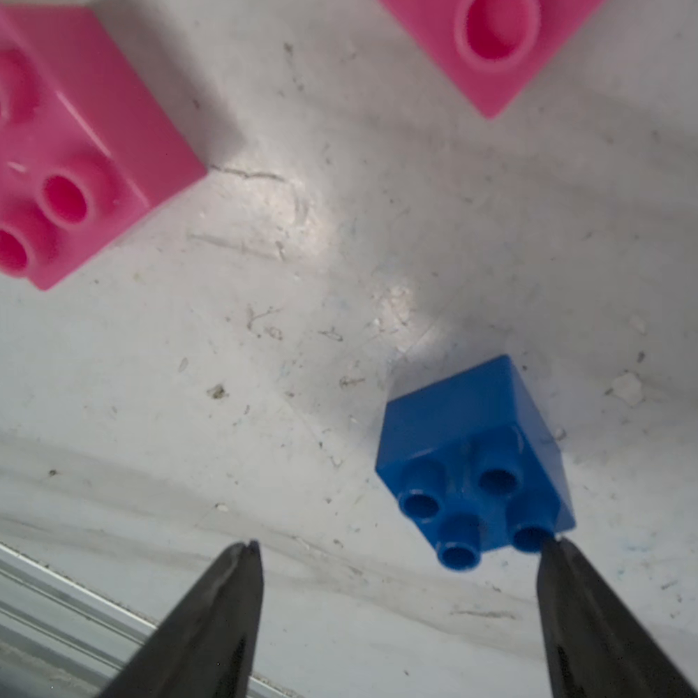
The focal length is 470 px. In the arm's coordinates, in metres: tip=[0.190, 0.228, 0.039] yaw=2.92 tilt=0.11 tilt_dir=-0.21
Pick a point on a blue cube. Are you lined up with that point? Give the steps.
Blue cube: at (473, 456)
Going straight down, the gripper lands at: (411, 463)
Error right in the image ~ 0.013 m
Error up in the image ~ 0.025 m
Image right, in the arm's axes = (cos(yaw), sin(yaw)) = (cos(2.92), sin(2.92)) = (-0.976, 0.220)
Image up, in the arm's axes = (-sin(yaw), cos(yaw)) = (-0.220, -0.976)
Move = error right * image right + error up * image up = 0.013 * (-0.976, 0.220) + 0.025 * (-0.220, -0.976) = (-0.018, -0.022) m
Goal = tip + move = (0.190, 0.228) + (-0.018, -0.022) = (0.172, 0.206) m
Length of the move = sqrt((-0.018)**2 + (-0.022)**2) = 0.028 m
Lined up (within 0.02 m)? 0.028 >= 0.02, so no
